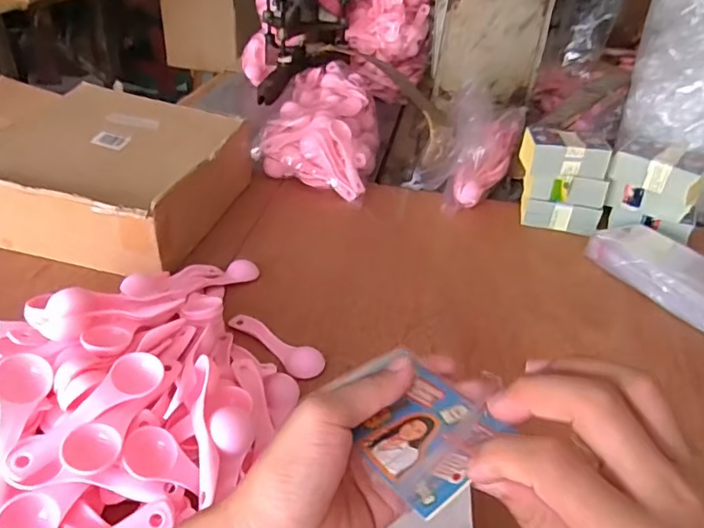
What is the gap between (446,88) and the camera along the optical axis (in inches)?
41.28

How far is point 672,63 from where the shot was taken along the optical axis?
69.6 cm

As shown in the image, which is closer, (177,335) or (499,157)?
(177,335)

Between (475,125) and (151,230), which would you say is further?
(475,125)

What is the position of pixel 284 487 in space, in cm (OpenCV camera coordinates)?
(-3.1, 10.1, 24.4)

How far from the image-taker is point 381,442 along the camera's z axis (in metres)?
0.277

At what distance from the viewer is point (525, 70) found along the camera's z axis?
101.8 cm

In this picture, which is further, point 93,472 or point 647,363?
point 647,363

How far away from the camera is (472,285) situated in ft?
2.125

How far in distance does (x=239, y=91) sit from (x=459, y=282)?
2.649 ft

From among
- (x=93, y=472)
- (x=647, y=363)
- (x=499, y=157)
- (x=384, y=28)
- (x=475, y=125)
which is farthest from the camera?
(x=384, y=28)

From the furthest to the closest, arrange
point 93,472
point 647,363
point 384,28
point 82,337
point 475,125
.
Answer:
point 384,28
point 475,125
point 647,363
point 82,337
point 93,472

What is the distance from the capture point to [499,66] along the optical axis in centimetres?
102.0

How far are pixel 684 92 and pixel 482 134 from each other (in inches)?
9.63

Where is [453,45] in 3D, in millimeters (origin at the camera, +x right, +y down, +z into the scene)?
(186, -401, 1008)

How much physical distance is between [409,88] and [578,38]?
1.329 feet

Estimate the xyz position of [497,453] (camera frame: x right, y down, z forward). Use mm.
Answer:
(59, 77, 223)

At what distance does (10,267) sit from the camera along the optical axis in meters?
0.627

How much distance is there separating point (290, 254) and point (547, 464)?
501 mm

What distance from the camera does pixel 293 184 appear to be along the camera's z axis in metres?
0.836

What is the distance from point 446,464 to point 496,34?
3.042 ft

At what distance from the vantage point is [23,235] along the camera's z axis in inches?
24.92

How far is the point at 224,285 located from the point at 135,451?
259mm
